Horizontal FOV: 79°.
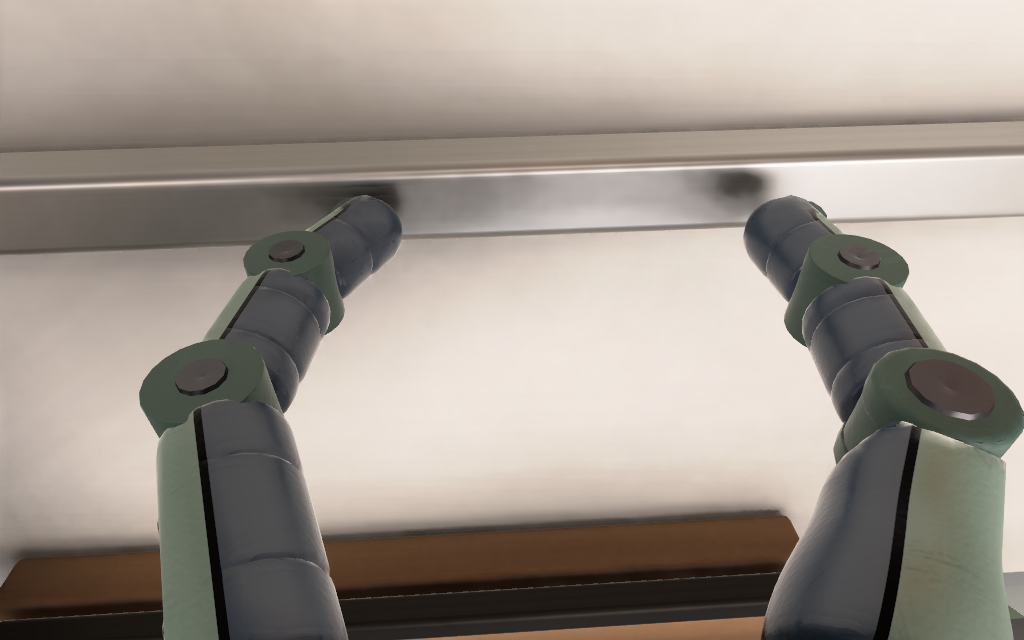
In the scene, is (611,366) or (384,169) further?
(611,366)

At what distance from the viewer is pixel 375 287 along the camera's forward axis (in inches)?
4.70

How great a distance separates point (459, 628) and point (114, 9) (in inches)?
5.34

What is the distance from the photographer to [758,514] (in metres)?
0.169

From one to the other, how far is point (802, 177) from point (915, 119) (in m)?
0.028

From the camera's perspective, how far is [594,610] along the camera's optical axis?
0.145 meters

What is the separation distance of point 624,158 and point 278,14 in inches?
2.17

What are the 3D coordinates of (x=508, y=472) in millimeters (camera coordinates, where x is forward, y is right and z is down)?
(153, -1, 37)

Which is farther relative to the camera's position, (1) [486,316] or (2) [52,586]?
(2) [52,586]

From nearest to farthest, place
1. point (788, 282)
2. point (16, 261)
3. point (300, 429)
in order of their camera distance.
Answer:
point (788, 282), point (16, 261), point (300, 429)

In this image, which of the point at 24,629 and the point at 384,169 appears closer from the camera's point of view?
the point at 384,169

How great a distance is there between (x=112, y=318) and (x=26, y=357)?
0.021 metres

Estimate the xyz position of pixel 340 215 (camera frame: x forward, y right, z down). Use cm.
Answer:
(8.6, -2.4, -1.4)

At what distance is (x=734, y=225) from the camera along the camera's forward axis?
0.102 m

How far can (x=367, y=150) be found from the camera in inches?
3.85

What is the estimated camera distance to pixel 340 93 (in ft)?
0.322

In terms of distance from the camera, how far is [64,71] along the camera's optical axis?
9.4 cm

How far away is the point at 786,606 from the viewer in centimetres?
4.6

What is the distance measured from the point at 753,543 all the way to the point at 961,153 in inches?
4.11

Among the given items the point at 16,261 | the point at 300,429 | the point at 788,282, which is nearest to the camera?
the point at 788,282

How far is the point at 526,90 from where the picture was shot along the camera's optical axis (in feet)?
0.327

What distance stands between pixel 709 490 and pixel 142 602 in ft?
0.466

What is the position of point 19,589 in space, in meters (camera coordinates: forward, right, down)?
(0.150, -0.119, 0.065)
